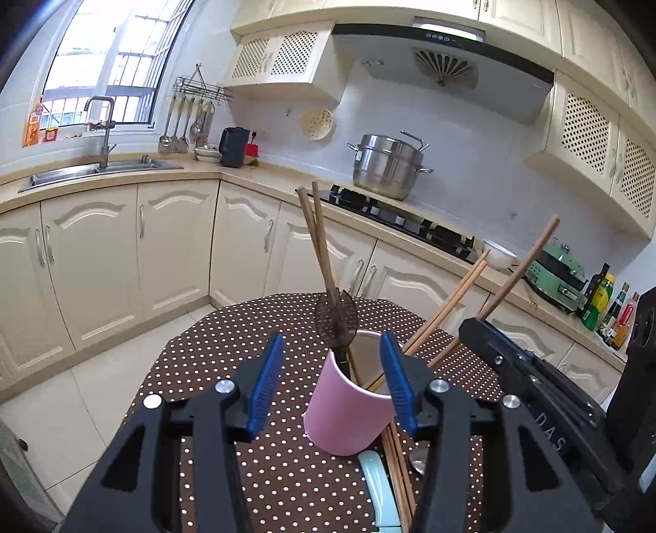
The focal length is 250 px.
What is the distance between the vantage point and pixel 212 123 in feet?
4.439

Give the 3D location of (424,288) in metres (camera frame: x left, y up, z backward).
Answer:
(-0.304, -0.046, -0.765)

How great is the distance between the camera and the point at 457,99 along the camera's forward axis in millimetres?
936

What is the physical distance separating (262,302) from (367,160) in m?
0.772

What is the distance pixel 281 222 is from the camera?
3.159 ft

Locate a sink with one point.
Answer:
[95, 170]

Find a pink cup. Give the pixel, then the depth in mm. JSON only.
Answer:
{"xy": [349, 406], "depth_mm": 176}

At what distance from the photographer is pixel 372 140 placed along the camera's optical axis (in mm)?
900

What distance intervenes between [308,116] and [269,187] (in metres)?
0.740

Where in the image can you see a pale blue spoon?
(377, 488)

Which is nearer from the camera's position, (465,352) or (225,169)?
(465,352)

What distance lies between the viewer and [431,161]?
3.656 ft

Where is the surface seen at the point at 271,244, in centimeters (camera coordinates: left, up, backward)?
(23.9, 11.9, -101.9)

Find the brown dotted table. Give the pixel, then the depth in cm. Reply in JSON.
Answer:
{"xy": [230, 349], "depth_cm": 29.8}

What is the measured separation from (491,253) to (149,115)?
6.293 ft

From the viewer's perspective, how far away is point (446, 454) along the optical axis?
0.045 metres

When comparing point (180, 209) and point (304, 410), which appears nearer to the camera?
point (304, 410)

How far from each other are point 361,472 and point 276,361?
0.194 metres

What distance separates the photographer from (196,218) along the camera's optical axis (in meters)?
1.054

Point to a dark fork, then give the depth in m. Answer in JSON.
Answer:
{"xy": [336, 320], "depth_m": 0.198}

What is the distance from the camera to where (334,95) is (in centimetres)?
117.7

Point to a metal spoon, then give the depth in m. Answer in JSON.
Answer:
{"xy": [418, 459], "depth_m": 0.211}

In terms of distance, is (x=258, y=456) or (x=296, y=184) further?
(x=296, y=184)
